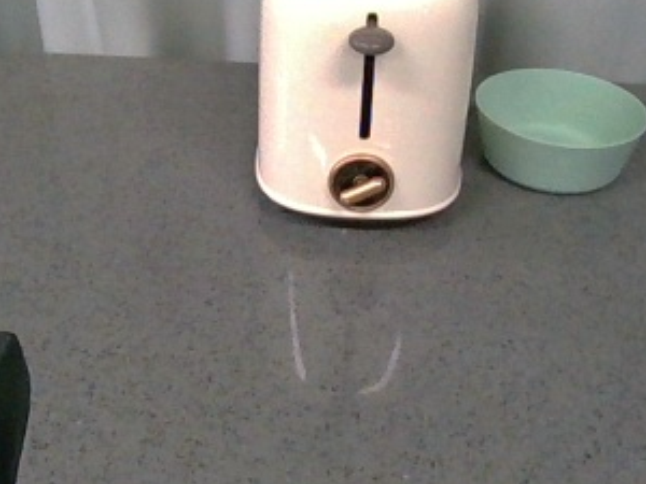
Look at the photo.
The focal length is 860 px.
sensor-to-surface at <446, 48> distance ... 48.2 centimeters
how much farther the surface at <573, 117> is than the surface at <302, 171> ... 14.1 centimeters
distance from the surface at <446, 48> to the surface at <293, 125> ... 10.0 centimeters
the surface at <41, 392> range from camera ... 43.0 centimeters
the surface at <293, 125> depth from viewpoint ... 51.2 centimeters
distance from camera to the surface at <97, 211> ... 56.5 centimeters
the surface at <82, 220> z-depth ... 55.7 centimeters
